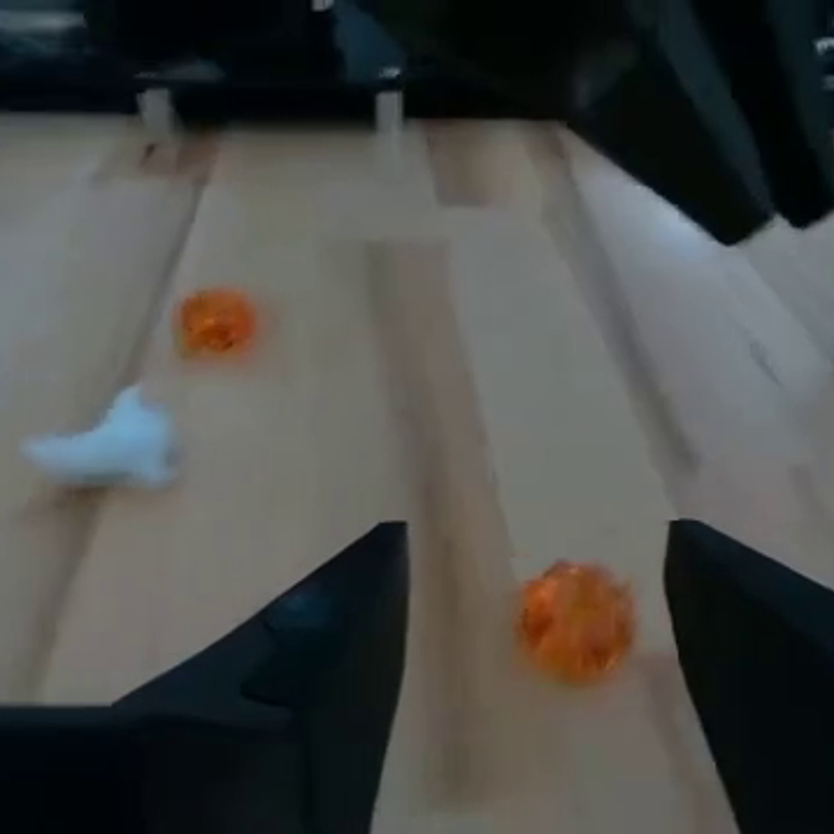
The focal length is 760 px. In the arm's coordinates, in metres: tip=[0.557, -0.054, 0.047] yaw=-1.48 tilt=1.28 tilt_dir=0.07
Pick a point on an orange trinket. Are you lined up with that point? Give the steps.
Orange trinket: pixel (574, 619)
Spot straight below the gripper: (503, 732)
Offset right in the image ≈ 0.014 m
Offset up in the image ≈ 0.021 m
Image right, in the arm's axes = (cos(yaw), sin(yaw)) = (cos(-1.48), sin(-1.48)) = (0.091, -0.996)
Image up, in the arm's axes = (-sin(yaw), cos(yaw)) = (0.996, 0.091)
Move = offset right · image right + offset up · image up = 0.014 · (0.091, -0.996) + 0.021 · (0.996, 0.091) = (0.022, -0.012) m
Target = tip + move = (0.557, -0.054) + (0.022, -0.012) = (0.579, -0.066) m
Length of the move = √(0.022² + (-0.012)²) = 0.025 m
Lined up (within 0.02 m)? 0.025 ≥ 0.02, so no
